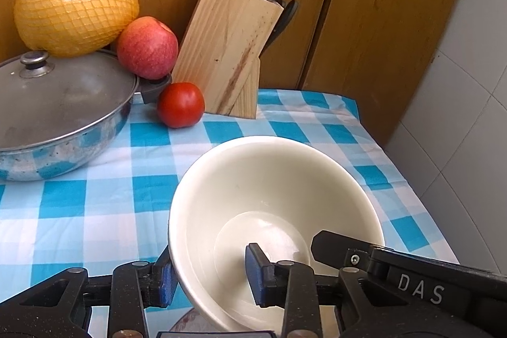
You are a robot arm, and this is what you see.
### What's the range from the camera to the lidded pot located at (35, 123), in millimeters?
257

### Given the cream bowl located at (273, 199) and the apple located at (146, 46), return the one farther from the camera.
apple

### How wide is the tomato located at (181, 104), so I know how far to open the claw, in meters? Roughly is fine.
0.07

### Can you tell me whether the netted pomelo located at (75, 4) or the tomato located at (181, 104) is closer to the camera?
netted pomelo

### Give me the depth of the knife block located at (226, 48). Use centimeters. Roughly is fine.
40

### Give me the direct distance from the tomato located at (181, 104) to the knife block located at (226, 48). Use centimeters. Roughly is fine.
11

